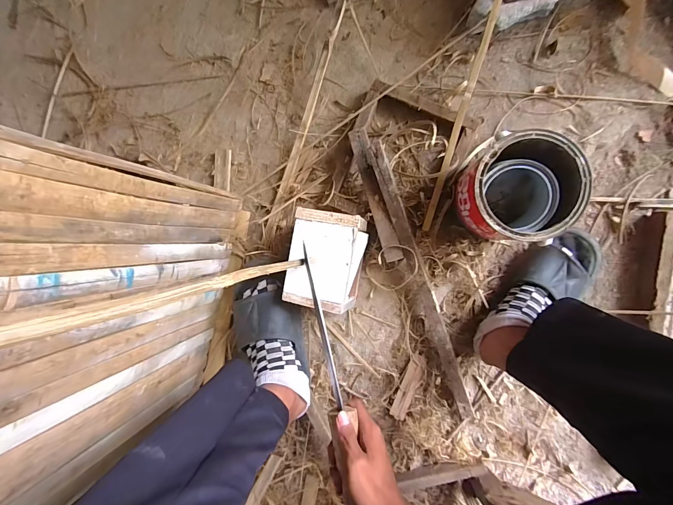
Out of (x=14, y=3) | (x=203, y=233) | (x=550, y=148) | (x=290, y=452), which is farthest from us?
(x=14, y=3)

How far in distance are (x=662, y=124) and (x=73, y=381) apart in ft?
3.146

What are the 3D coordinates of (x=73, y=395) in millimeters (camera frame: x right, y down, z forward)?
(-294, 161, 382)

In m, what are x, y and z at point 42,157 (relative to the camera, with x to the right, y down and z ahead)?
(-0.248, -0.080, 0.288)

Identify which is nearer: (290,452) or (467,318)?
(467,318)

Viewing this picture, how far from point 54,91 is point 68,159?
2.178ft

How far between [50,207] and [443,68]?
63.1 centimetres

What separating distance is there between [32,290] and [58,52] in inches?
29.46

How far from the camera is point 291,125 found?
0.672 meters

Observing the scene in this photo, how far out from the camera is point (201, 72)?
710 millimetres

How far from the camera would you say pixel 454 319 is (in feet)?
2.069

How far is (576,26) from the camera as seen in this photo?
568mm

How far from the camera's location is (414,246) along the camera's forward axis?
0.571 m

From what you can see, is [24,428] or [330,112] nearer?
[24,428]

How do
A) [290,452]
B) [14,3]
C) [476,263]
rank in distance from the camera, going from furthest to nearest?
[14,3]
[290,452]
[476,263]

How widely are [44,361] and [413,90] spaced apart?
0.663 m

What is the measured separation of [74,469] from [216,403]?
0.609ft

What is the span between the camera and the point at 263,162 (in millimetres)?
684

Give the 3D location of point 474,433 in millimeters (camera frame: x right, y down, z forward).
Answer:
(273, 355, 644)

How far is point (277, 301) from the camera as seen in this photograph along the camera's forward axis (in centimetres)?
58.2

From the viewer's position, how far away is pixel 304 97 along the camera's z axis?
2.192 ft

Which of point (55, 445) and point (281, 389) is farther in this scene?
point (281, 389)

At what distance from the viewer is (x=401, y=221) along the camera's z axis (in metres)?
0.568
